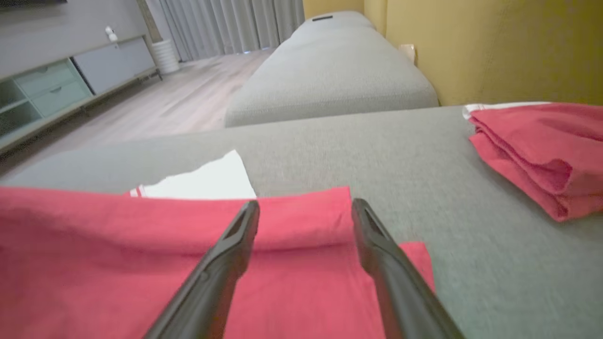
- Quick one: depth of pixel (459, 241)?
- I'd say 17.2 centimeters.
- Can you tell me whether pixel (528, 57) or pixel (77, 285) is closer to the camera?
- pixel (77, 285)
- I'd like the distance from the camera to pixel (480, 108).
- Approximately 25.3 centimeters.
